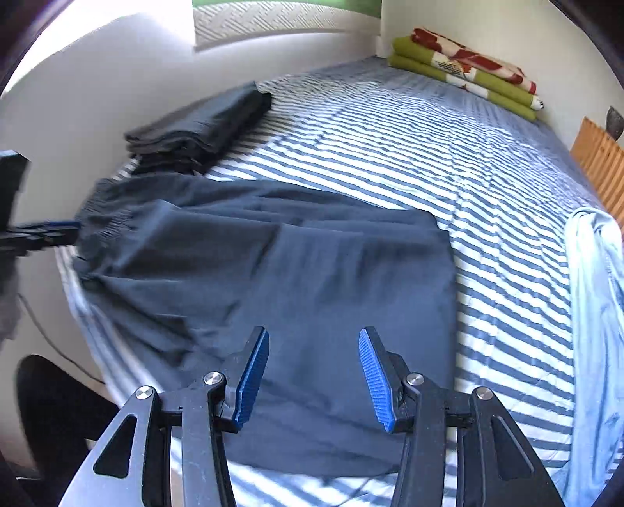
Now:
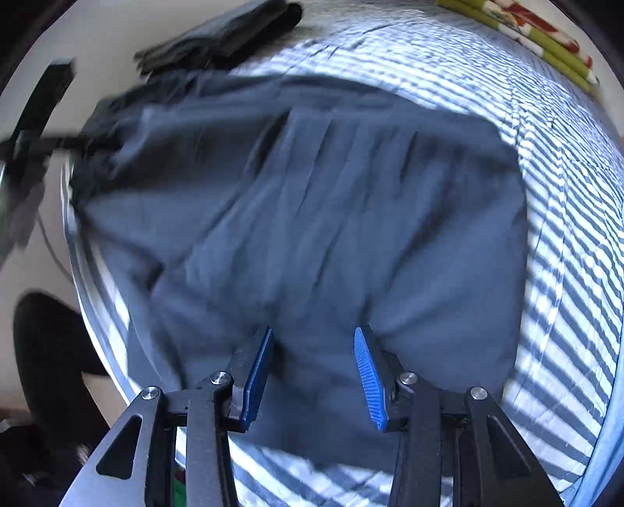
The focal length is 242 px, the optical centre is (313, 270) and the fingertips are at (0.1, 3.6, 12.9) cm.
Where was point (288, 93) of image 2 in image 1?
[269, 205]
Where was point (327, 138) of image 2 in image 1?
[303, 250]
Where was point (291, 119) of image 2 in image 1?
[276, 232]
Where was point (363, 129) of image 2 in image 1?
[332, 241]
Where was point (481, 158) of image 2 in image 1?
[417, 248]
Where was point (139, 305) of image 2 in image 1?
[170, 378]
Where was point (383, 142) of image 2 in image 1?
[346, 250]
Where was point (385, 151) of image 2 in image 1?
[346, 258]
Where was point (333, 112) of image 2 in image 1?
[308, 225]
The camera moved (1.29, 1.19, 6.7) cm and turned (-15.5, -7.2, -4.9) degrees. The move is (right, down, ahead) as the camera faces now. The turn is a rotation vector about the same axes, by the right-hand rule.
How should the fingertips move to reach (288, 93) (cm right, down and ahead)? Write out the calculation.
Match in image 1: (269, 205)
Lens distortion: too large to triangulate
Estimated depth ~ 16.4 cm
Right of the camera ~ -2.1 cm
Down from the camera ~ -15.0 cm
From the fingertips = (right, down, depth) - fingertips = (-2.1, -15.0, 16.4) - (0.1, 3.6, 12.9) = (-2.2, -18.6, 3.5) cm
Between the fingers? no
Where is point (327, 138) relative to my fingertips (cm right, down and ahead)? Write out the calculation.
Match in image 1: (303, 250)
Lens distortion: too large to triangulate
Estimated depth ~ 14.3 cm
Right of the camera ~ 0.9 cm
Down from the camera ~ -8.8 cm
From the fingertips = (right, down, depth) - fingertips = (0.9, -8.8, 14.3) - (0.1, 3.6, 12.9) = (0.8, -12.4, 1.4) cm
Between the fingers? no
